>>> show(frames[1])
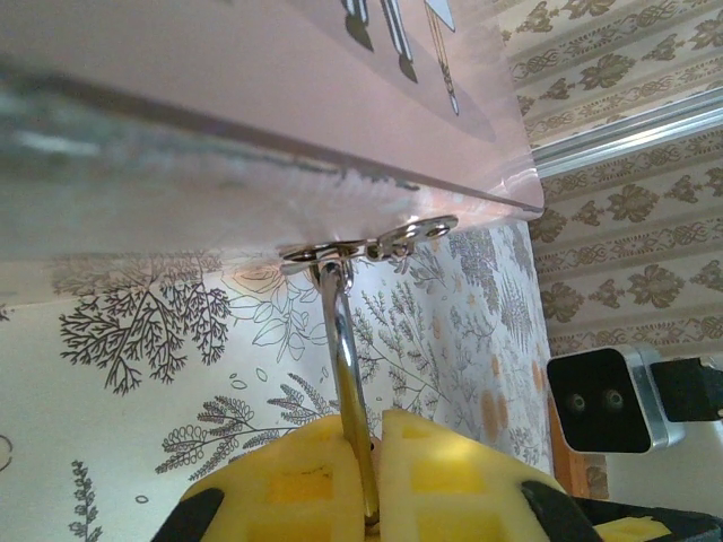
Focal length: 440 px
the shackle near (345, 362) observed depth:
7.3 centimeters.
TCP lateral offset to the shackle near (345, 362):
Left by 0.5 centimeters.
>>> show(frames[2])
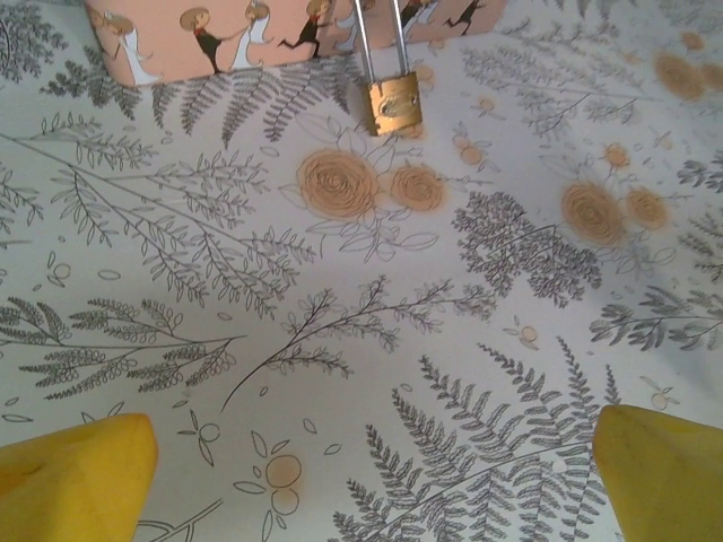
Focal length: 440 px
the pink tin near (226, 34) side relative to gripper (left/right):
Left.
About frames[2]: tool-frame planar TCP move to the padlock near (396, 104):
Right by 1.4 centimeters, up by 5.1 centimeters.
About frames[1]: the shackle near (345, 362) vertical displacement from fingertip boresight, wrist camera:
Up by 2.7 centimeters.
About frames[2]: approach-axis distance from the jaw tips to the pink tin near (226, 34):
16.1 centimeters.
